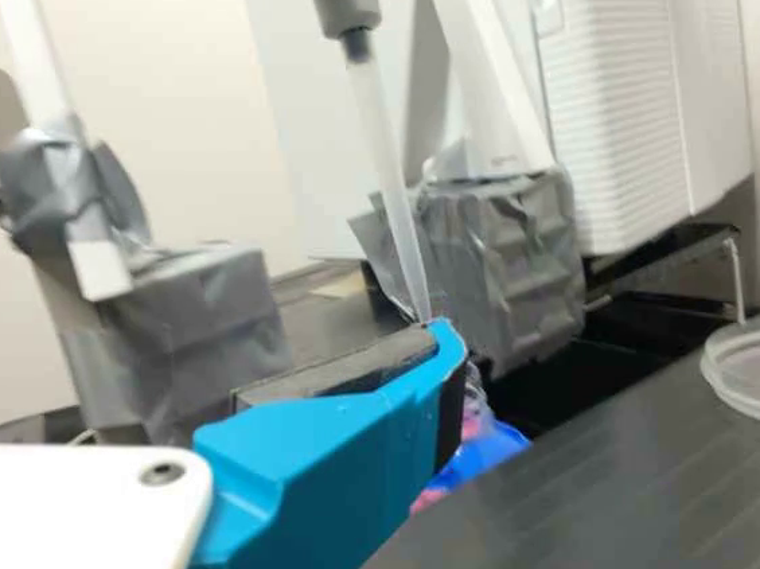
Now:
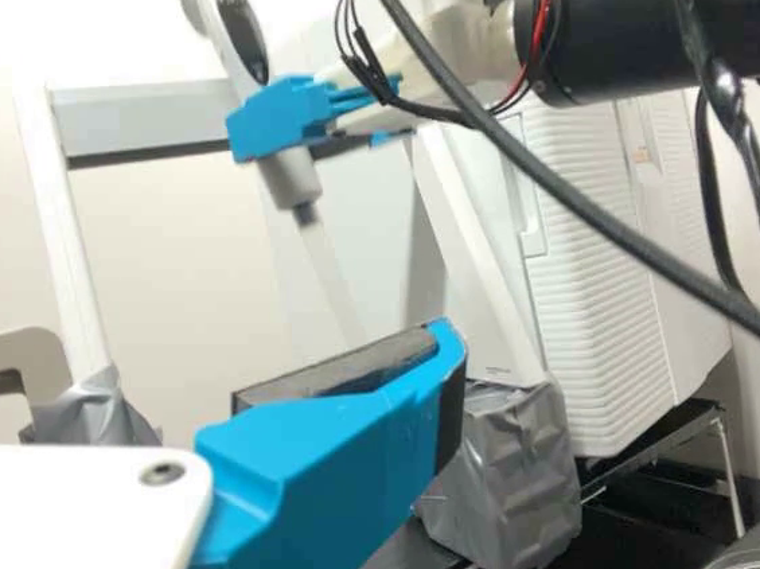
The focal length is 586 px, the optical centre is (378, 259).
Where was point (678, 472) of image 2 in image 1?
[683, 302]
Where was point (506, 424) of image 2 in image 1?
[510, 208]
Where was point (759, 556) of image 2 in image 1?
out of view
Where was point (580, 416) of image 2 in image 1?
[589, 211]
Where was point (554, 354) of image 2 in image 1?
[565, 146]
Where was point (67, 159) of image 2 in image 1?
out of view
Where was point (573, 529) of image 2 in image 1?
[576, 324]
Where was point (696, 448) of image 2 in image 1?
[704, 274]
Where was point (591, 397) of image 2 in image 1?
[602, 190]
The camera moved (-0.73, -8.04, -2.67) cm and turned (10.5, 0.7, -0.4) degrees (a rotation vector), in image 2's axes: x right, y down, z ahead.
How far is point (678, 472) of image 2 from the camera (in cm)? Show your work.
Match in image 1: (683, 302)
Lens distortion: small
Corrected for the turn = (683, 302) rotated by (-10.5, -0.7, 0.4) degrees = (683, 414)
Disparity in y = 414 - 472 = -58 px
Pixels from centre = 414 - 259 = 155 px
Depth = (focal length * move down - pixels from centre * move ahead) / disparity = (586 * (-8.04) - 155 * (-2.67)) / (-58) = (-4711.44 - (-413.85)) / (-58) = -4297.59 / (-58) = 74.1 cm
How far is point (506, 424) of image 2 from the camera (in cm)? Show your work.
Match in image 1: (510, 208)
Lens distortion: small
Corrected for the turn = (510, 208) rotated by (-10.5, -0.7, 0.4) degrees = (503, 317)
Disparity in y = 317 - 424 = -107 px
Pixels from centre = 317 - 259 = 58 px
Depth = (focal length * move down - pixels from centre * move ahead) / disparity = (586 * (-8.04) - 58 * (-2.67)) / (-107) = (-4711.44 - (-154.86)) / (-107) = -4556.58 / (-107) = 42.6 cm
